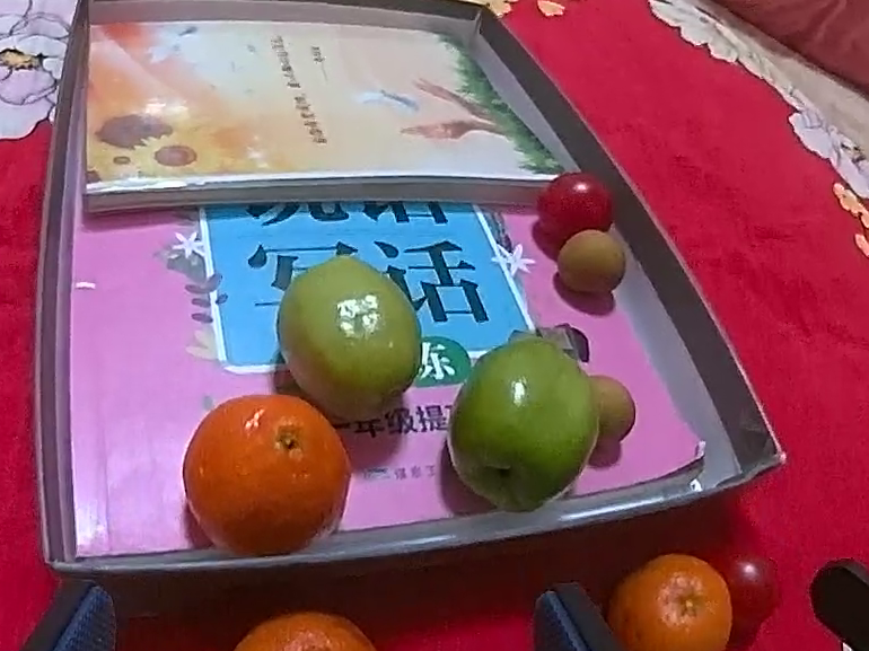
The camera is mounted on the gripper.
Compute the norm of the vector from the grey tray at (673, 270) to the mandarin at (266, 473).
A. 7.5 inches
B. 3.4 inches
A.

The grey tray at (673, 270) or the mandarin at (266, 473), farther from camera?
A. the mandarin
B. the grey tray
B.

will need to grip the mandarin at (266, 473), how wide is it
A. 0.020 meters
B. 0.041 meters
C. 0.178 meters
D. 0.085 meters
B.

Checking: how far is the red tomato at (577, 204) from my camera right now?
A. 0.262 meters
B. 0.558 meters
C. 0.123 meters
A.

